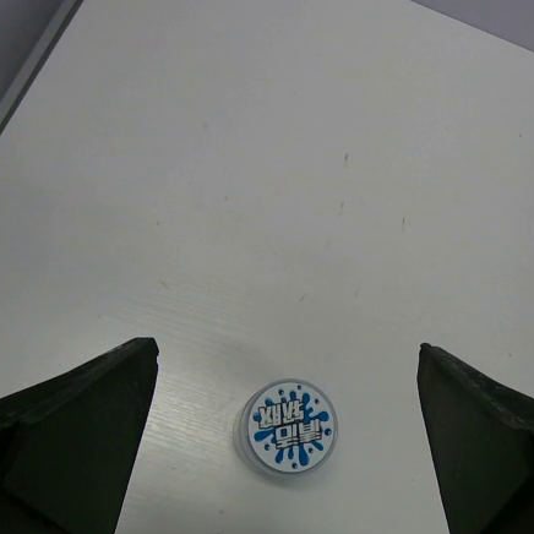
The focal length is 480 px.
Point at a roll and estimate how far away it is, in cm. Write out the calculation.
Location: (289, 426)
Edge pixels: (267, 387), (313, 466)
Size in the image = sqrt((313 - 267)^2 + (466 - 387)^2) = 91 px
Actual size: about 5.9 cm
Depth = focal length * actual size / size in the image = 480 * 5.9 / 91 = 31.1 cm
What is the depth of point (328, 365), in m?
0.408
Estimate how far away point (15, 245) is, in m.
0.381
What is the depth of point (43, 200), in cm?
39.8
